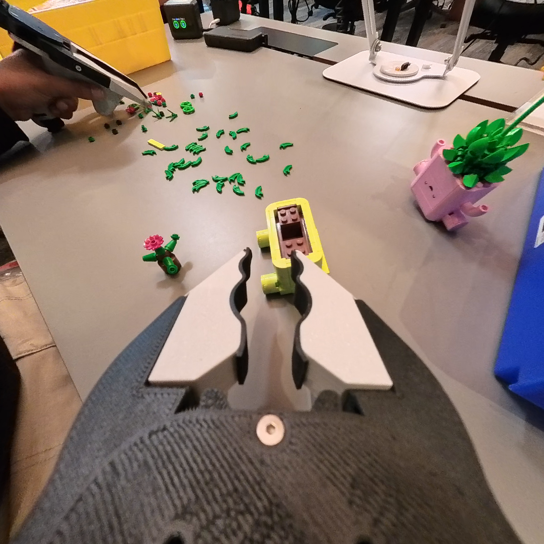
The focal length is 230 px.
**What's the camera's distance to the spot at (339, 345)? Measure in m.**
That's 0.074 m.

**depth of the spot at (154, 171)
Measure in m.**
Maybe 0.289 m.

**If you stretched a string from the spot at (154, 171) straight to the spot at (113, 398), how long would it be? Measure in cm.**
I'd say 30.0 cm.

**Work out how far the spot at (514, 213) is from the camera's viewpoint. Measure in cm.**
Its depth is about 22.2 cm.

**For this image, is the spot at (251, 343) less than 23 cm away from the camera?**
yes

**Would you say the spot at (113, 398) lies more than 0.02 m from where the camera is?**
yes

